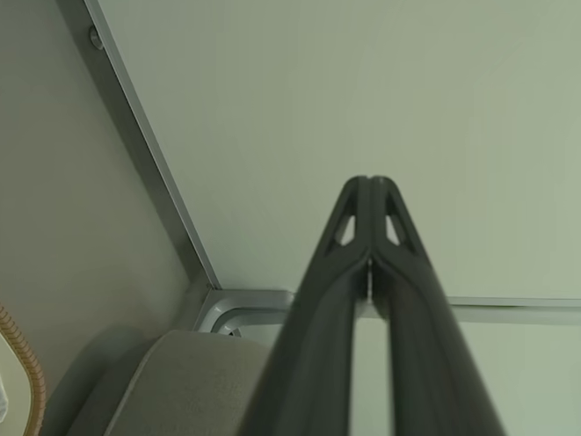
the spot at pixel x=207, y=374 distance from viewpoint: 67.3 centimetres
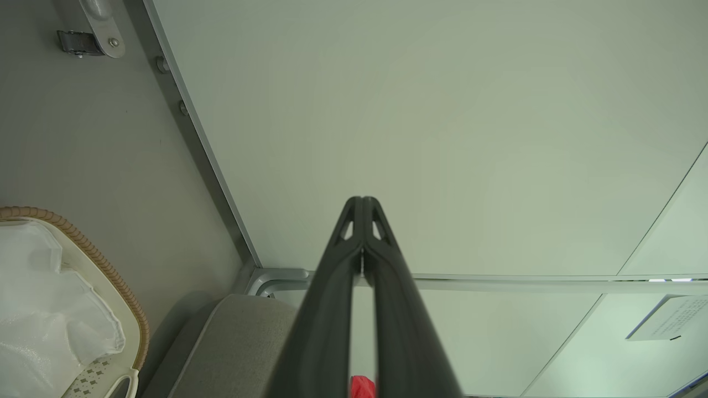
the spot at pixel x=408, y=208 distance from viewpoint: 71.0 centimetres
